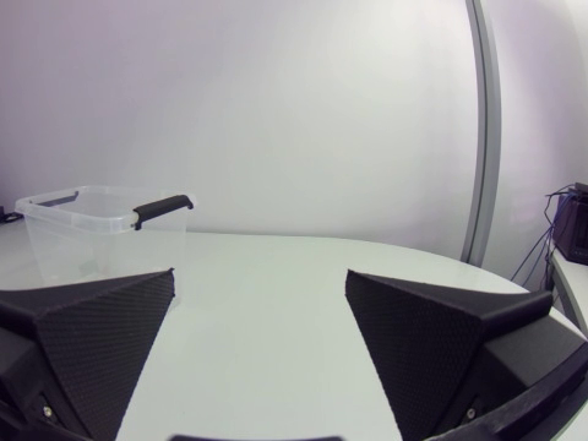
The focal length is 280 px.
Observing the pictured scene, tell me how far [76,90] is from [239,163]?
24.89 inches

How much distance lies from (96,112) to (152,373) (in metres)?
0.81

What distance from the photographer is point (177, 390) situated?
24.4 centimetres

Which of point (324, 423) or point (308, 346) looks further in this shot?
point (308, 346)

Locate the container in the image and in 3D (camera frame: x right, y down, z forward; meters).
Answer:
(92, 227), at (-0.208, 0.010, 0.235)

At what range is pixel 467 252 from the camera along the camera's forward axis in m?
0.66

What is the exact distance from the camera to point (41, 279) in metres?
0.38

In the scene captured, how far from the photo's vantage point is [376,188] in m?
0.82

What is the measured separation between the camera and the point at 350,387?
0.27m

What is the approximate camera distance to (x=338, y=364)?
0.31m

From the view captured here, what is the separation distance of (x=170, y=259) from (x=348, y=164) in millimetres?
577

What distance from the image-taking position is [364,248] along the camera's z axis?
2.409 feet

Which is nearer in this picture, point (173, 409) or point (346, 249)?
point (173, 409)

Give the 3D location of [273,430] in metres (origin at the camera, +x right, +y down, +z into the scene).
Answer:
(-0.013, 0.203, 0.212)

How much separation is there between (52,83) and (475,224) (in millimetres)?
1420

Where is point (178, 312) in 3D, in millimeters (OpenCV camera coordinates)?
(-176, 146, 389)

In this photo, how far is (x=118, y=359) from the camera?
0.188 feet

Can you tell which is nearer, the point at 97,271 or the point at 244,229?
the point at 97,271
